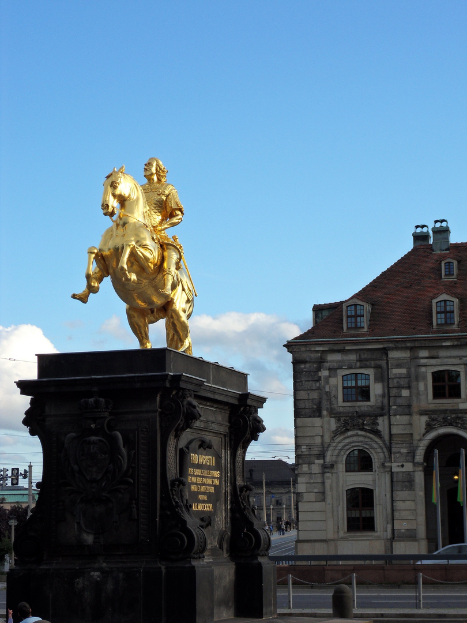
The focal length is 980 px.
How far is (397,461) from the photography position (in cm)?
4994

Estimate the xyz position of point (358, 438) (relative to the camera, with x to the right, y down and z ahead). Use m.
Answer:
(6.53, 6.62, 50.81)

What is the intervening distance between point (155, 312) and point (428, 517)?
39.8 metres

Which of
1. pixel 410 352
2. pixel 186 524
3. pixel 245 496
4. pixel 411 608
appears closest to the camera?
pixel 186 524

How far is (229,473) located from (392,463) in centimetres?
3648

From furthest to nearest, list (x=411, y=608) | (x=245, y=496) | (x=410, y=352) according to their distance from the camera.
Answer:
(x=410, y=352), (x=411, y=608), (x=245, y=496)

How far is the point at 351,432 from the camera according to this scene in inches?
2002

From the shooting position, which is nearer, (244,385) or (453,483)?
(244,385)

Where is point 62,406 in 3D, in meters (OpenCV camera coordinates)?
(-2.31, 1.29, 13.20)

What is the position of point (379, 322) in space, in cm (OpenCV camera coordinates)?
(770, 56, 5159)

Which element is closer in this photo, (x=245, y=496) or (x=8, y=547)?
(x=245, y=496)

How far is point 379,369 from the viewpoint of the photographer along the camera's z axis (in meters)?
50.9

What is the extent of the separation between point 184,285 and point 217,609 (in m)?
4.85

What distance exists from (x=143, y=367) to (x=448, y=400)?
39.4 metres

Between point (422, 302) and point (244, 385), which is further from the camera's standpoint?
point (422, 302)

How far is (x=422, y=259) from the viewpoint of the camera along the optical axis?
2181 inches

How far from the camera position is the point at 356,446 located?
50.9 meters

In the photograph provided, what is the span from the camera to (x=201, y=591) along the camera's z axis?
1231 centimetres

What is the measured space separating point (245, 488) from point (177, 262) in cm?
359

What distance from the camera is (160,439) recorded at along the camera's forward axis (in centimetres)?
1269

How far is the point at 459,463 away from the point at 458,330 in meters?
8.45

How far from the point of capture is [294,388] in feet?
170

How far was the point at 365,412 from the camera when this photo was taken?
167 ft
